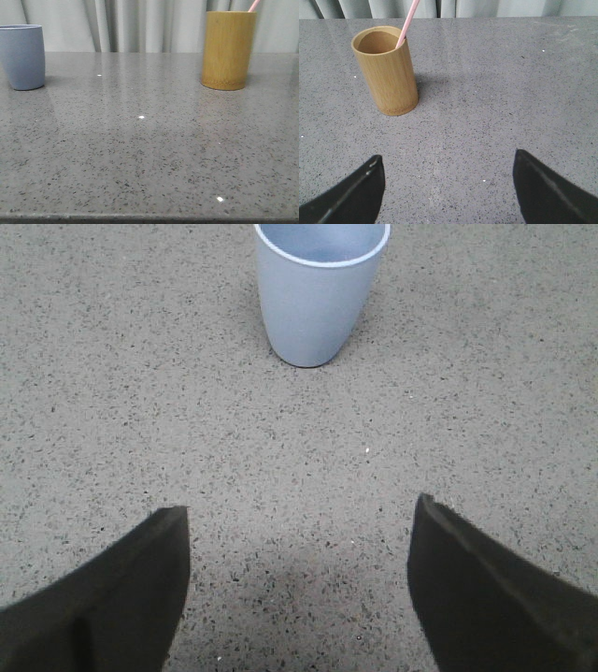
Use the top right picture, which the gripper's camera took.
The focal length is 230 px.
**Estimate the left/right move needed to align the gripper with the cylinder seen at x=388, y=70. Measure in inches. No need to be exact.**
Approximately 4 inches left.

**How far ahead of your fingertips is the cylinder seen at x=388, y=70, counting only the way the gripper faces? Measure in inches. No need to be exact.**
Roughly 9 inches.

